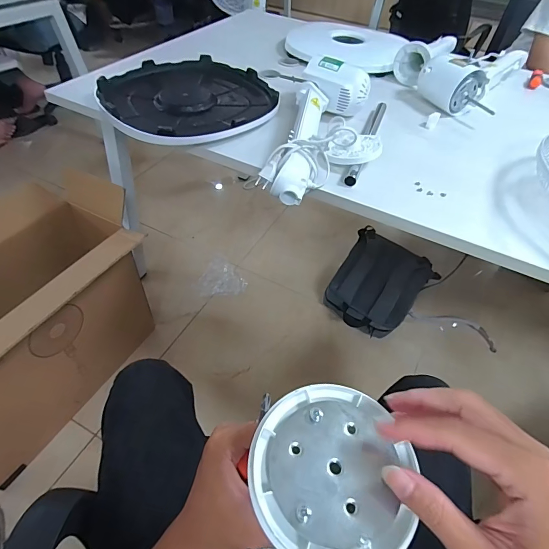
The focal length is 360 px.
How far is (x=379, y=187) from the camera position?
72.4 cm

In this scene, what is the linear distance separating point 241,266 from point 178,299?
1.026ft

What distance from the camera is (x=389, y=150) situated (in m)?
0.810

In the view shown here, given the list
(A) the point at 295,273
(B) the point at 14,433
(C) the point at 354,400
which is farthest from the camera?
(A) the point at 295,273

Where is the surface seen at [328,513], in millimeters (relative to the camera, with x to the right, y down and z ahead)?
(32, 140, 213)

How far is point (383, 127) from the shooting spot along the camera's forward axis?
87.9cm

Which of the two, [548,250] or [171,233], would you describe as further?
[171,233]

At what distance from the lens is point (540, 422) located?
52.42 inches

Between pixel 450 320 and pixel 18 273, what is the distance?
4.992ft

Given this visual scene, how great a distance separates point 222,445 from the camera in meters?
0.279

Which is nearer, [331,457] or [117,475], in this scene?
[331,457]

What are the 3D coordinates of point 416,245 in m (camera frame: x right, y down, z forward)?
(0.635, -0.129, 1.621)

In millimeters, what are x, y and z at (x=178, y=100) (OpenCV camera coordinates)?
(-241, -436, 909)

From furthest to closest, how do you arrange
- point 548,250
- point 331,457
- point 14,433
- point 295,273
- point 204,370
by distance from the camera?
point 295,273
point 204,370
point 14,433
point 548,250
point 331,457

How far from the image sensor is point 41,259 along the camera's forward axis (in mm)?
1050

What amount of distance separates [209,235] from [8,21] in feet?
4.683

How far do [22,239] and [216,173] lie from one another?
1.175 metres

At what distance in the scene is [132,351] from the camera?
1.275 meters

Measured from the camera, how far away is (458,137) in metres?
0.894

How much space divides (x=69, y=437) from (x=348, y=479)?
1.165 meters

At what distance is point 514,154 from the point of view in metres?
0.833

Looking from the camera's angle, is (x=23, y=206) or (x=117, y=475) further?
(x=23, y=206)

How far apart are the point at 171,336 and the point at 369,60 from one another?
3.914 feet
